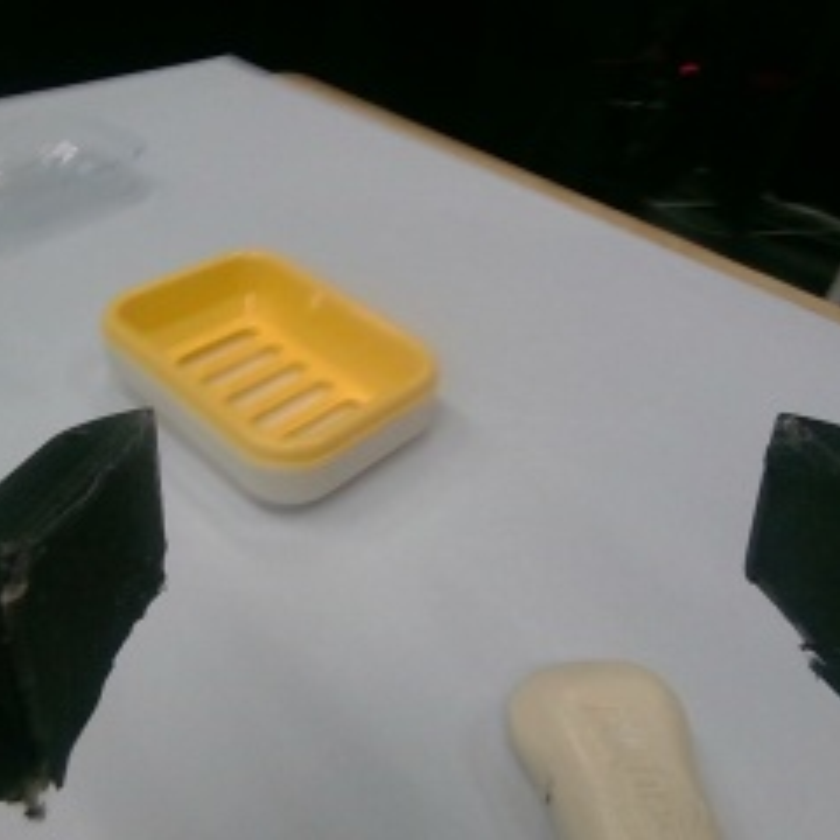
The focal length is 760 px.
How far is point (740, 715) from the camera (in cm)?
24.2
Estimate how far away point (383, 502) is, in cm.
30.0
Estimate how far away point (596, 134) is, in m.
1.934
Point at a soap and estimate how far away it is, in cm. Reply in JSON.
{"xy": [617, 750], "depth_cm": 19.6}
